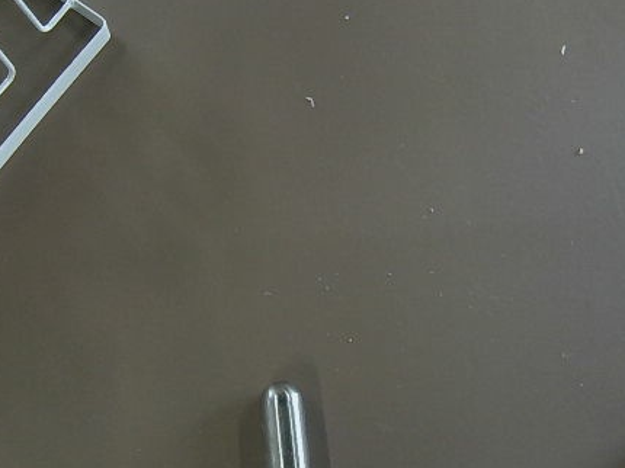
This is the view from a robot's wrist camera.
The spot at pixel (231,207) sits 402 millimeters from the camera.
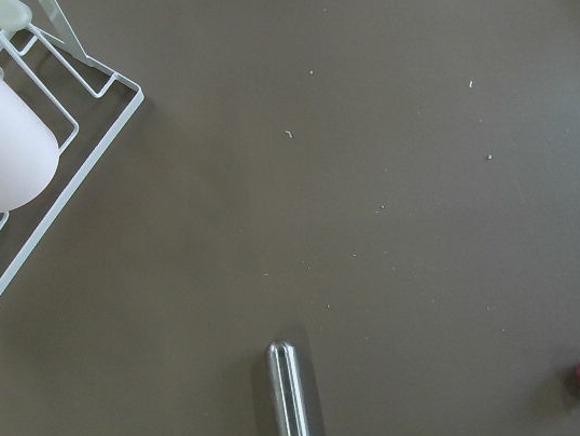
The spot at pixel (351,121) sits 441 millimeters from the camera.
